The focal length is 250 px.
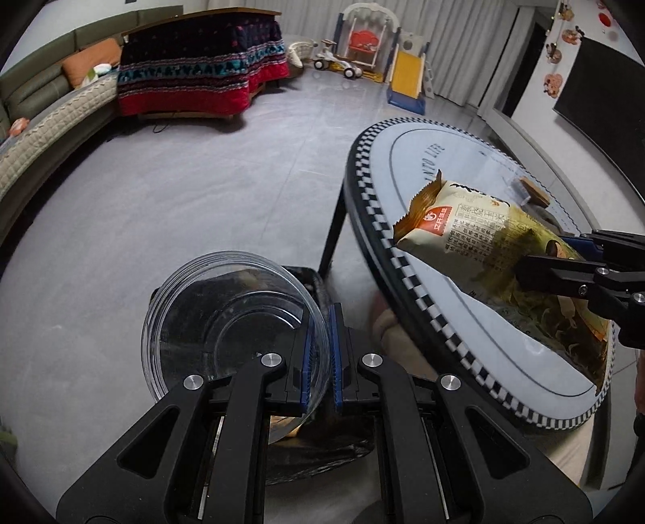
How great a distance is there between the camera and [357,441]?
30.6 centimetres

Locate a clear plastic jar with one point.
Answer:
(229, 323)

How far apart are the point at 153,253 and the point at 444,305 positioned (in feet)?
2.580

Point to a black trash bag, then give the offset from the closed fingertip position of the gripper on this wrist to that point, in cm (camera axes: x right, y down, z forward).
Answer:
[322,451], offset (-0.2, 27.0, 17.3)

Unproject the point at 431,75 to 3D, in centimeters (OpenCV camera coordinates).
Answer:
(154.0, -259.3, 261.4)

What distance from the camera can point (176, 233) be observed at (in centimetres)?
71.0

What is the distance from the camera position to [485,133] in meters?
2.258

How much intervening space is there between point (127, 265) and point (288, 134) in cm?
98.6

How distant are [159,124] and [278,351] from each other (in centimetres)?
165.9

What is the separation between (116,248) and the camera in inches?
24.74

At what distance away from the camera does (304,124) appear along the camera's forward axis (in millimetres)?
1295

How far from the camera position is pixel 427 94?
8.376 ft

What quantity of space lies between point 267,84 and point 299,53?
0.395 m

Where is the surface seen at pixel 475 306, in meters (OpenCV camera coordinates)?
(0.162, 0.053, 0.229)

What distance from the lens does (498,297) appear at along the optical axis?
4.25 inches

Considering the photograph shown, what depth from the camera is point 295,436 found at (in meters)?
0.418

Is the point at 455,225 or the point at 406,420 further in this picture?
the point at 455,225

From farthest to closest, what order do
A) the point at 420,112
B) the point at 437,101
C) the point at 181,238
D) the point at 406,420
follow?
the point at 437,101, the point at 420,112, the point at 181,238, the point at 406,420

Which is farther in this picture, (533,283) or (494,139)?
(494,139)
